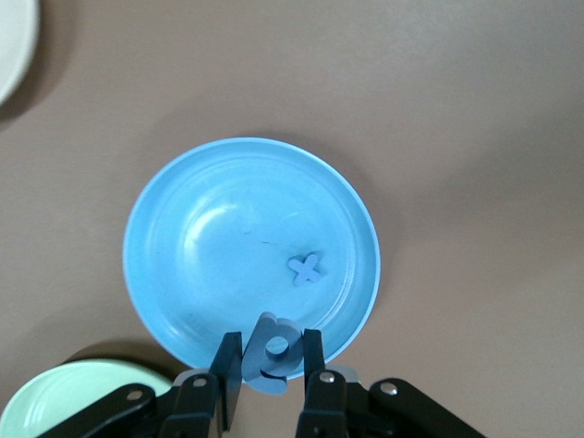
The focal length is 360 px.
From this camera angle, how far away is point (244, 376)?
14.7 centimetres

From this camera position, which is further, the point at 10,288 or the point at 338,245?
the point at 10,288

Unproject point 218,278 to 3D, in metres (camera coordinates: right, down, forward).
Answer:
(-0.061, 0.050, 0.298)

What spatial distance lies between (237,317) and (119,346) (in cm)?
11.6

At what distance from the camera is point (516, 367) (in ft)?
1.017

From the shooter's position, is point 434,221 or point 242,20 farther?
point 434,221

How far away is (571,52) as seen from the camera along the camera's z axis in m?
0.259

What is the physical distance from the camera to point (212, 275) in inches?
11.74

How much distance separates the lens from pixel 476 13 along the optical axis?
25.7 cm

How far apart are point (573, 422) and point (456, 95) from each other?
12.20 inches

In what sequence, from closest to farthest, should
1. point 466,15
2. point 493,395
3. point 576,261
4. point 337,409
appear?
point 337,409
point 466,15
point 576,261
point 493,395

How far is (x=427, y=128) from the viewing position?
0.900ft

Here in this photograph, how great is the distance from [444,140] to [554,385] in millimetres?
241

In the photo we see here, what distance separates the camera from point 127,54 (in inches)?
10.78

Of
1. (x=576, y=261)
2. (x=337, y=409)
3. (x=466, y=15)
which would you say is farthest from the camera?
(x=576, y=261)

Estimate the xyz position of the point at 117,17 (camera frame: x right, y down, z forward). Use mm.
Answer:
(-132, -153, 269)

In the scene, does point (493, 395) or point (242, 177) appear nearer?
point (242, 177)

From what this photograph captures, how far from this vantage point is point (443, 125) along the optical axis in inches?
10.75

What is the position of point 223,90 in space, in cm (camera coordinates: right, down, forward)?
(-5.3, -10.0, 27.6)

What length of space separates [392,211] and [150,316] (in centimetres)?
21.3

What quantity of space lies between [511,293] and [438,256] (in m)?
0.071

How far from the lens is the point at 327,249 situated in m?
0.288
